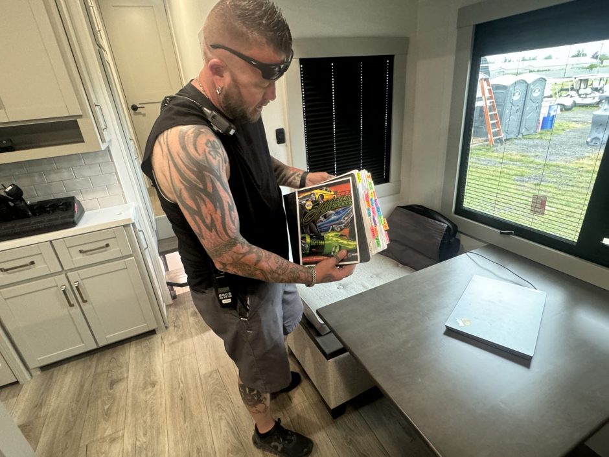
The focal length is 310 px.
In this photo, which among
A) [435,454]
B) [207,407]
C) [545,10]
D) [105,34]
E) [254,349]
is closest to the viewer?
[435,454]

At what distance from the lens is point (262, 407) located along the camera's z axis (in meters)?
1.38

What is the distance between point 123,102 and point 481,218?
4.00m

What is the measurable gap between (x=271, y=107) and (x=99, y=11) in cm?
301

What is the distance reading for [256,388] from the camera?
123 centimetres

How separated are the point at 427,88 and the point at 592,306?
153cm

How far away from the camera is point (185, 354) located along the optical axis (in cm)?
209

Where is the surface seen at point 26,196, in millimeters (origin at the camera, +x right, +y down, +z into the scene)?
(-1879, -219, 2090)

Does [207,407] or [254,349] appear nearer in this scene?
[254,349]

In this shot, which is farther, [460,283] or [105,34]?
[105,34]

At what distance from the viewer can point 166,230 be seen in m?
3.54

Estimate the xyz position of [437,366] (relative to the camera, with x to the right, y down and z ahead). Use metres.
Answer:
(0.40, 0.42, 0.94)

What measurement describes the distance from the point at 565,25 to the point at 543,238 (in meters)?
0.98

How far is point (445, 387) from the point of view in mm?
873

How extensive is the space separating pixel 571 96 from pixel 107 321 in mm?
2882

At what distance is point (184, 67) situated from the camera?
3324 mm

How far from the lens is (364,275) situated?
1.96 meters

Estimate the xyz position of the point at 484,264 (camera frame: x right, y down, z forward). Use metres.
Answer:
(0.87, 0.17, 1.49)

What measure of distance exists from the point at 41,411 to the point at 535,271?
9.01ft

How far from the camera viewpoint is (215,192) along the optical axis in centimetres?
85

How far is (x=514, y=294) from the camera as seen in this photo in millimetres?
1226

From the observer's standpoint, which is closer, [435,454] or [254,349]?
[435,454]

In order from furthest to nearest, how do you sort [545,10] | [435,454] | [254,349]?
[545,10] → [254,349] → [435,454]
